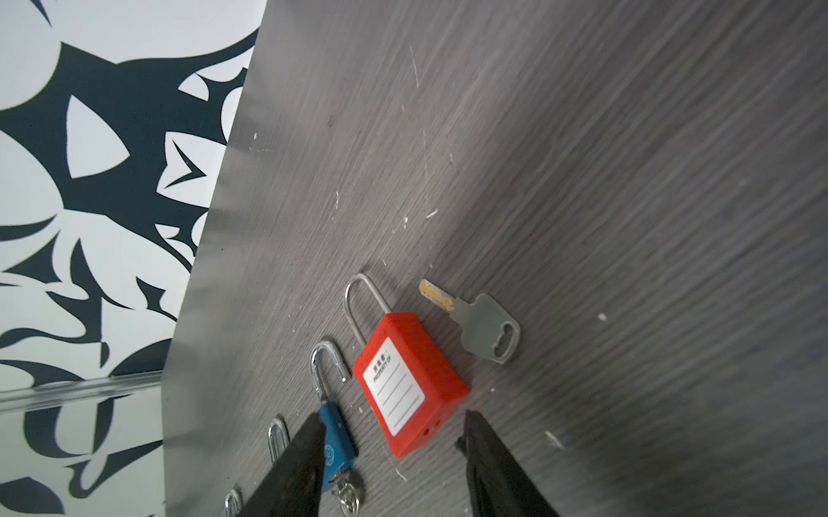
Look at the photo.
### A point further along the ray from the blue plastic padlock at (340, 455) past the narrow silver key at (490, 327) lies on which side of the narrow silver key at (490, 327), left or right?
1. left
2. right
2.

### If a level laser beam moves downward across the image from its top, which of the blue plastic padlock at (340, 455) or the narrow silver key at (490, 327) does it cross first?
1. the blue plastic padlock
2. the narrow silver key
2.

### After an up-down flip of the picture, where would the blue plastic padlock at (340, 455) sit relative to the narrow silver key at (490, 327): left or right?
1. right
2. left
2.

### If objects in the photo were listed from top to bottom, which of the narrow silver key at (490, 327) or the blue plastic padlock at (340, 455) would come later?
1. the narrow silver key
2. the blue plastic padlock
2.

